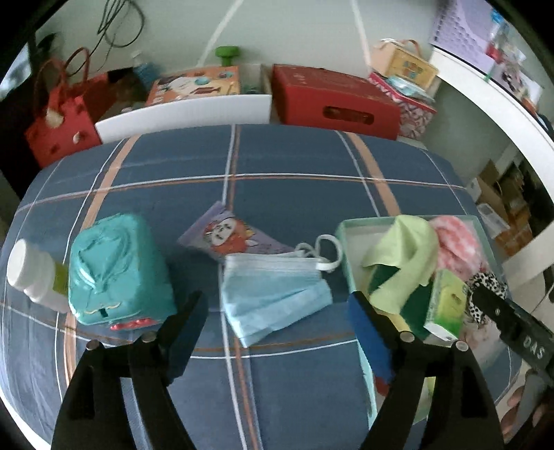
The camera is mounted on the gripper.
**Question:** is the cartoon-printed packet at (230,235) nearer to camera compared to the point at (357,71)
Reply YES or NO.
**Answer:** YES

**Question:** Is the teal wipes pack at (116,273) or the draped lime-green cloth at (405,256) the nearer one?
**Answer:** the teal wipes pack

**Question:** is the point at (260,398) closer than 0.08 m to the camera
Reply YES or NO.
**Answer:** NO

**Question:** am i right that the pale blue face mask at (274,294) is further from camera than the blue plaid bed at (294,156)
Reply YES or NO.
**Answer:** NO

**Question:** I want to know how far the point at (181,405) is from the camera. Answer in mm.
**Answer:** It's about 134 mm away.

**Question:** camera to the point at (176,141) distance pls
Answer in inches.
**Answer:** I'd estimate 12 in.

